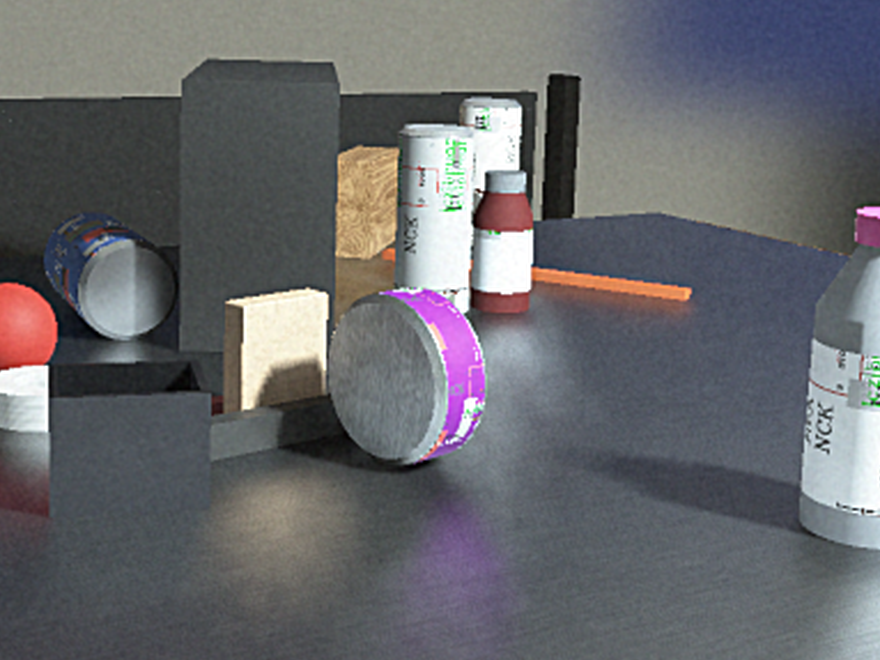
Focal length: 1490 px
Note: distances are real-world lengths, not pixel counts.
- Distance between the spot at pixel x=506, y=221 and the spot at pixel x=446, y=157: 7.7 cm
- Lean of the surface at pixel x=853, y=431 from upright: 0 deg
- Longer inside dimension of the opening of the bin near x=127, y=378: 6.2 cm
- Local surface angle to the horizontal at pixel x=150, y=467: 90 deg
